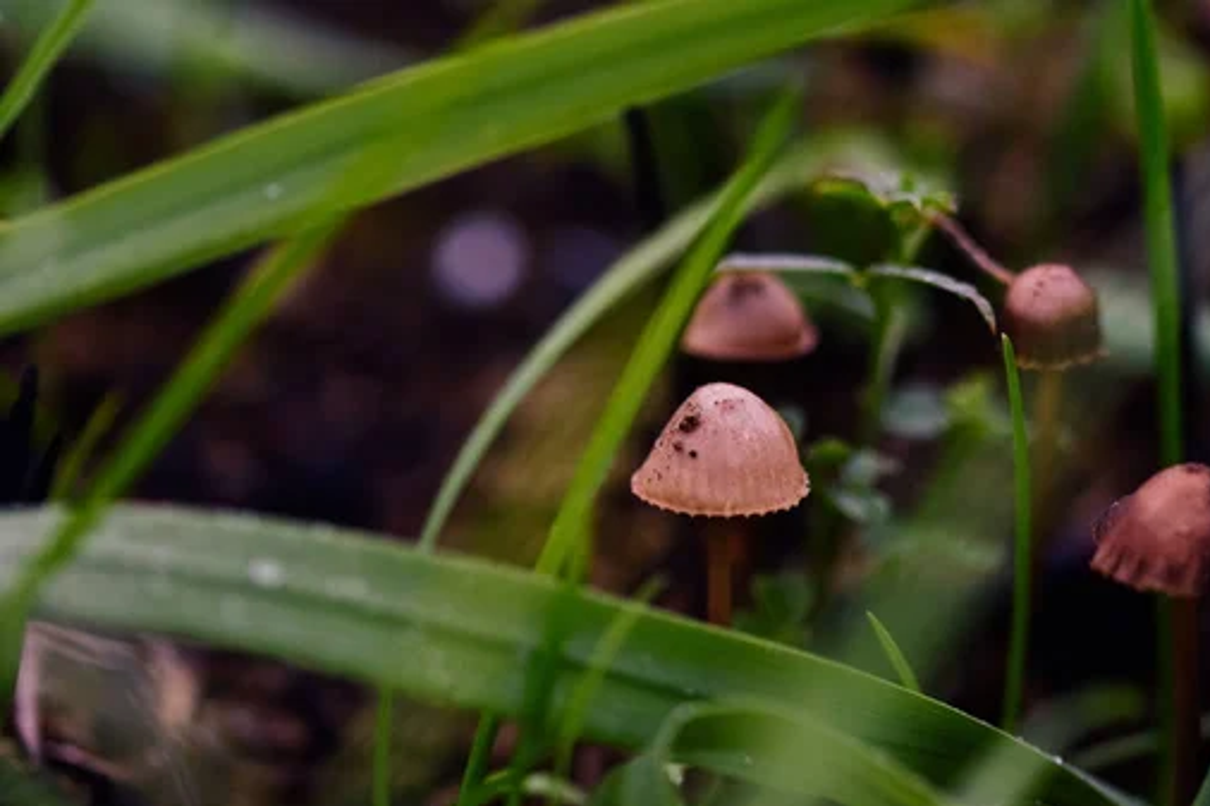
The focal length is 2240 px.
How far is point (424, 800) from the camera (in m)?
0.267
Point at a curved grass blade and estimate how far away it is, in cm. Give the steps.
Pixel: (658, 340)
Edge pixels: (539, 570), (792, 92)
Apparent size = √((792 − 539)² + (570 − 92)²) = 541 px
Real size ≈ 4.9 cm
Depth = focal length × real size ÷ apparent size = 2240 × 4.9 ÷ 541 = 20.3 cm
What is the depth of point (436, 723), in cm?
28.1
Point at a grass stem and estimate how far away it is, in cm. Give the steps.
Pixel: (1017, 551)
Edge pixels: (1003, 336), (1012, 728)
Apparent size = √((1012 − 1003)² + (728 − 336)²) = 392 px
Real size ≈ 3.9 cm
Depth = focal length × real size ÷ apparent size = 2240 × 3.9 ÷ 392 = 22.3 cm
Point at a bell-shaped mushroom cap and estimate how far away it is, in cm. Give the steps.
Pixel: (723, 458)
Edge pixels: (634, 472), (795, 453)
Apparent size = √((795 − 634)² + (472 − 453)²) = 162 px
Real size ≈ 1.6 cm
Depth = focal length × real size ÷ apparent size = 2240 × 1.6 ÷ 162 = 22.1 cm
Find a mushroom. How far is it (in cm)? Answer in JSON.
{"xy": [1177, 568], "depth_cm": 21.2}
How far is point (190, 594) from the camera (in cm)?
19.4
